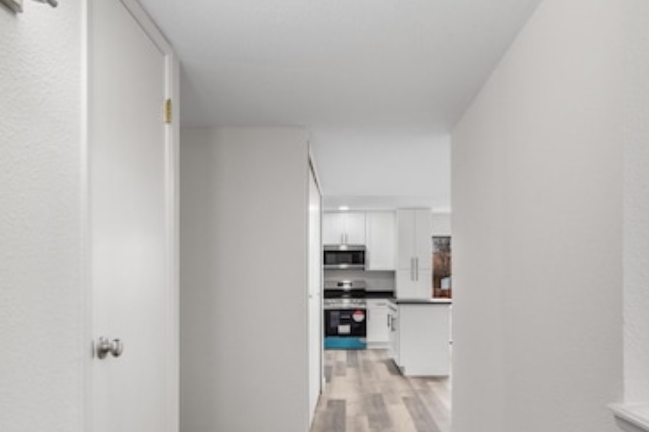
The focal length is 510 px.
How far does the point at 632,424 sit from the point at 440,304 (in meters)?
5.26

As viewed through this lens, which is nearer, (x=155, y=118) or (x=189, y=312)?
(x=155, y=118)

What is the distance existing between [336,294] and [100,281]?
773 cm

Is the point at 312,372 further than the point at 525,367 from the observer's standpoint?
Yes

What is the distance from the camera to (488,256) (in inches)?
102

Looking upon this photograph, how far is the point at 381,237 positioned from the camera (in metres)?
8.92

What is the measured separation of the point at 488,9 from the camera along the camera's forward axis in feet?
6.70

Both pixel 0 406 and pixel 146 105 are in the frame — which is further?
pixel 146 105

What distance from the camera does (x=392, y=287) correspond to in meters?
9.28

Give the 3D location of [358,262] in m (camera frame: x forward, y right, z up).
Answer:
(8.95, 0.63, -0.86)

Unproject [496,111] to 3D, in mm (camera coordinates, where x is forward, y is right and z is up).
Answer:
(2534, 862, 506)

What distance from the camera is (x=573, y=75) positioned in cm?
167

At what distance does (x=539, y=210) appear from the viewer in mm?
1903

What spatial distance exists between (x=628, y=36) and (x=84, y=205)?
5.25ft

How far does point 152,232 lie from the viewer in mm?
2164

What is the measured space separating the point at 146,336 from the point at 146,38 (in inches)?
47.4

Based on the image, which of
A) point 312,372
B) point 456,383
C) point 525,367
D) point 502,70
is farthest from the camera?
point 312,372

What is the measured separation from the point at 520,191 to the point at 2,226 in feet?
6.01

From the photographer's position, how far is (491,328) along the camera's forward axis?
8.09 feet

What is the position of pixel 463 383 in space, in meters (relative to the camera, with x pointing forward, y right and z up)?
(3.09, 0.90, -1.08)

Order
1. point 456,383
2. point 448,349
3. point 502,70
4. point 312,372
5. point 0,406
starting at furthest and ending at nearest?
1. point 448,349
2. point 312,372
3. point 456,383
4. point 502,70
5. point 0,406

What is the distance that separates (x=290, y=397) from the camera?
342 cm

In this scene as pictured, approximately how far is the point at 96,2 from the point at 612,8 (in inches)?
61.8
